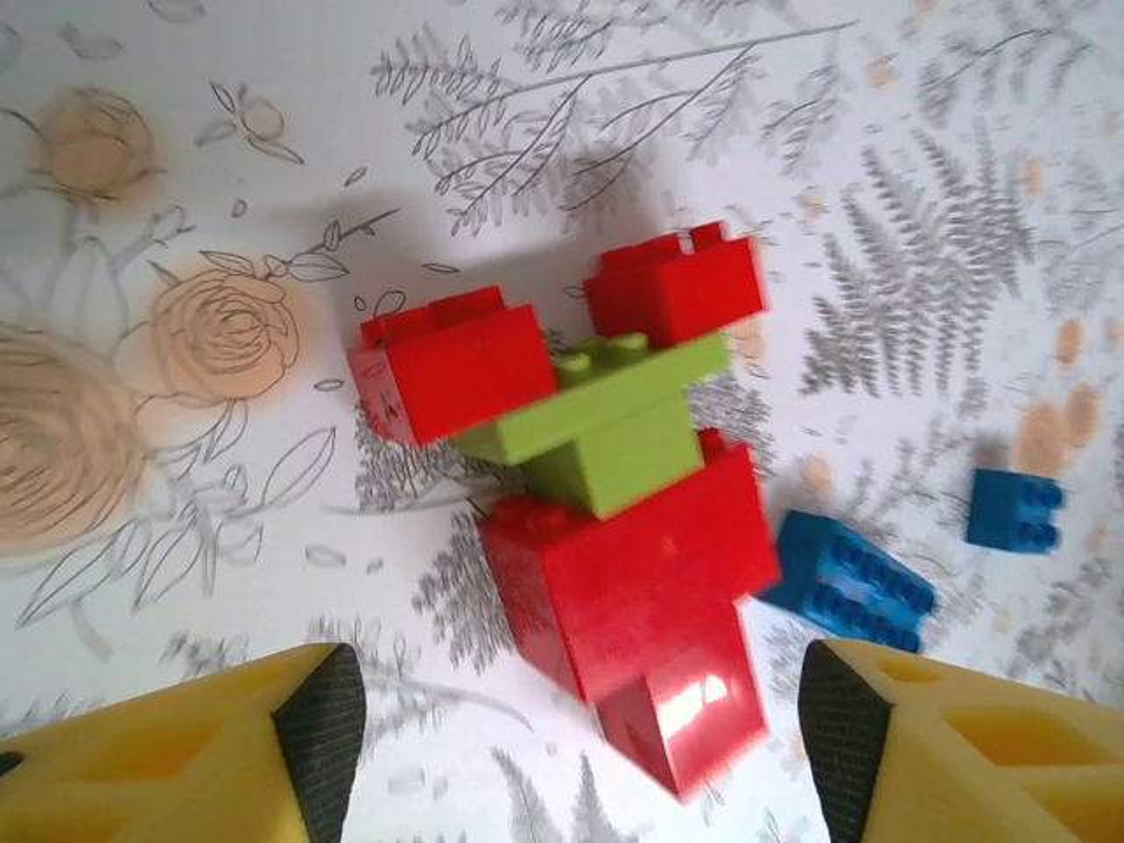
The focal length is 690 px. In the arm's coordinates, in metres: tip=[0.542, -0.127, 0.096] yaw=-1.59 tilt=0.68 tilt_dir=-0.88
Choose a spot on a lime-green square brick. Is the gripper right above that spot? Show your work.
Lime-green square brick: at (599, 446)
Going straight down, the gripper lands at: (407, 566)
Offset right in the picture ≈ 0.032 m
Offset up in the picture ≈ 0.028 m
Picture right, in the arm's axes = (cos(yaw), sin(yaw)) = (cos(-1.59), sin(-1.59)) = (-0.019, -1.000)
Picture up, in the arm's axes = (-sin(yaw), cos(yaw)) = (1.000, -0.019)
Move = offset right * picture right + offset up * picture up = 0.032 * (-0.019, -1.000) + 0.028 * (1.000, -0.019) = (0.027, -0.033) m
Target = tip + move = (0.542, -0.127) + (0.027, -0.033) = (0.569, -0.160) m
Length of the move = sqrt(0.027^2 + (-0.033)^2) = 0.043 m
Lined up (within 0.02 m)? 0.043 >= 0.02, so no
